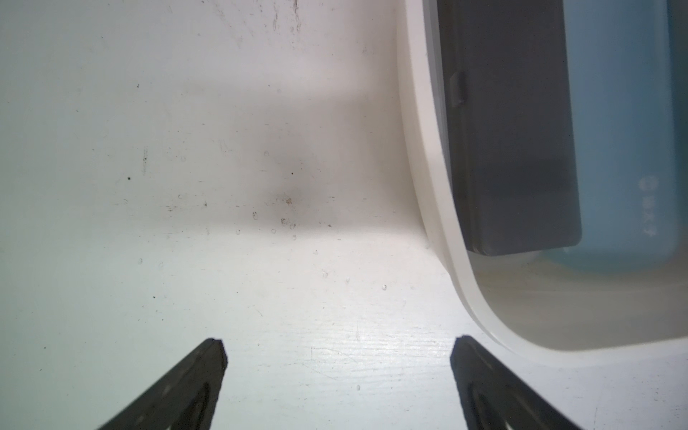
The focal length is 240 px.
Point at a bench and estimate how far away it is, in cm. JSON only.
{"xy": [186, 149], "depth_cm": 17.9}
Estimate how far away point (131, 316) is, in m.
0.177
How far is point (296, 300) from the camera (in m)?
0.186
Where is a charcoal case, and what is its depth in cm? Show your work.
Pixel: (514, 149)
Edges: (447, 129), (571, 119)
Size in pixels = √((571 - 447)² + (129 - 119)²) = 124 px
Real size ≈ 7.6 cm
Distance from the camera = focal length × real size / size in pixels = 240 × 7.6 / 124 = 14.7 cm
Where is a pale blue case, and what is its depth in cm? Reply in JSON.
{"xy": [625, 130], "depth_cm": 16.5}
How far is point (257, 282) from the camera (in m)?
0.184
